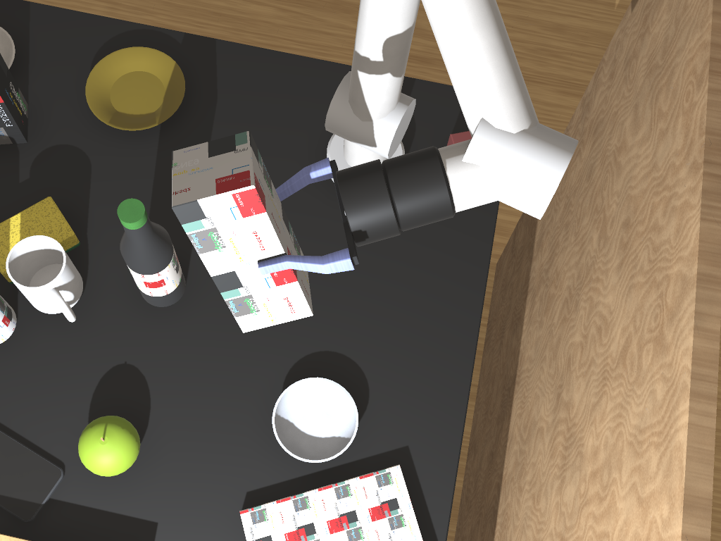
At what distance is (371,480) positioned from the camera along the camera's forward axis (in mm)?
1090

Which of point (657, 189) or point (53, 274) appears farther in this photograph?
point (53, 274)

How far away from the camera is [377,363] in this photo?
1.17 meters

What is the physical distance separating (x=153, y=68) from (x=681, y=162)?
0.81 meters

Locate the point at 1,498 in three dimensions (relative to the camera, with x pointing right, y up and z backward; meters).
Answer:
(-0.430, -0.273, -1.072)

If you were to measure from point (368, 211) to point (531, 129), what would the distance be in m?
0.17

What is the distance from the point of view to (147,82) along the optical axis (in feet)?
4.27

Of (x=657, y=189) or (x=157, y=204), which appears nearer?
(x=657, y=189)

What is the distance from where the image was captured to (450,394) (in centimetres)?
115.8

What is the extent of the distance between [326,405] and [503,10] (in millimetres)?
1360

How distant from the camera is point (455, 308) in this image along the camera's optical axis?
1.20 meters

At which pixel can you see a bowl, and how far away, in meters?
(315, 420), 1.131 meters

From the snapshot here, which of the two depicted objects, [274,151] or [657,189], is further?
[274,151]

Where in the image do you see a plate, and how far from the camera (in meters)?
(135, 88), 1.298 meters

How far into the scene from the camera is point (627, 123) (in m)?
1.01

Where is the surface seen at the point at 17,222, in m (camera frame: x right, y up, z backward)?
(-0.450, 0.063, -1.174)

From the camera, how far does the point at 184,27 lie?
209.9 cm

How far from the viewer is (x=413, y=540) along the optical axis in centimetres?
106.6

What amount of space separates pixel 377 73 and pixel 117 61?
46.7 centimetres
